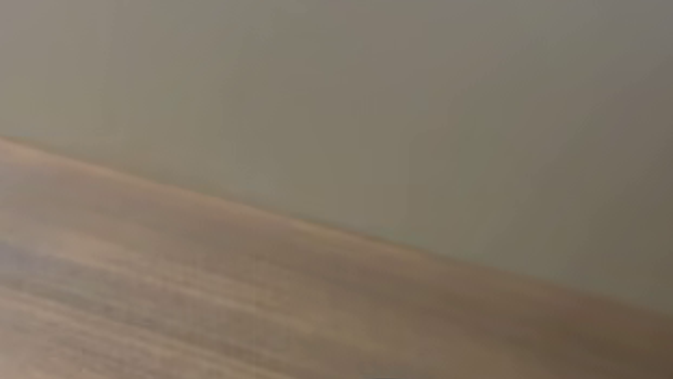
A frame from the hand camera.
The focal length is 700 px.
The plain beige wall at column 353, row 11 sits 23in from the camera.
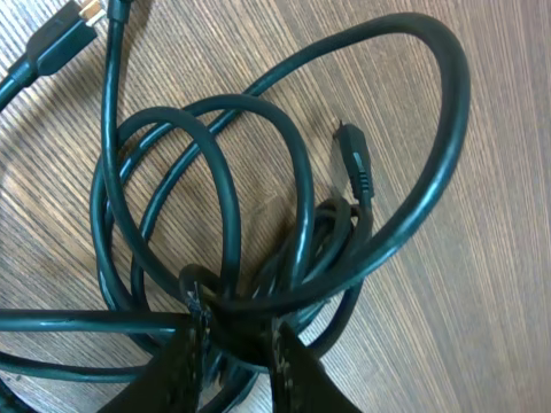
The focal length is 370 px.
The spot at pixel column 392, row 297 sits 10in from the camera.
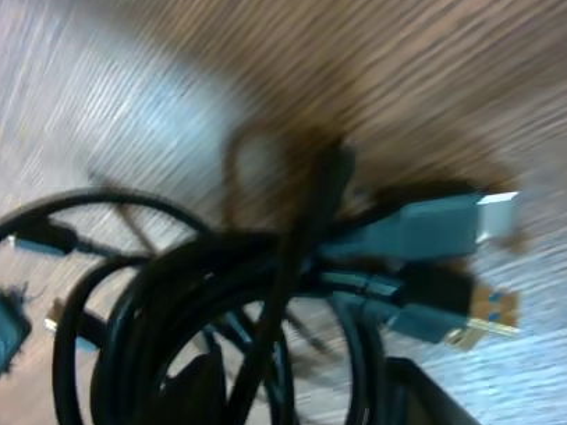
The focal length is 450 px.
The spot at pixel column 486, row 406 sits 6in from the camera.
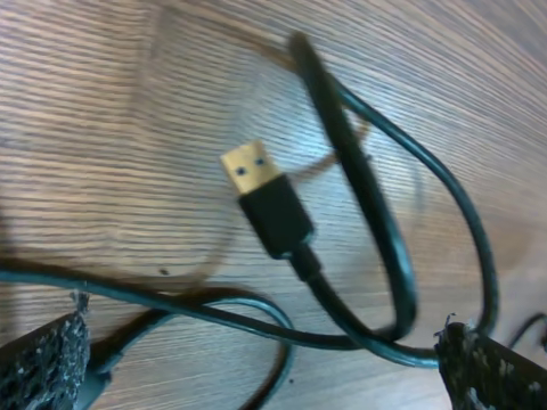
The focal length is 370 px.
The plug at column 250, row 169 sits 4in from the camera.
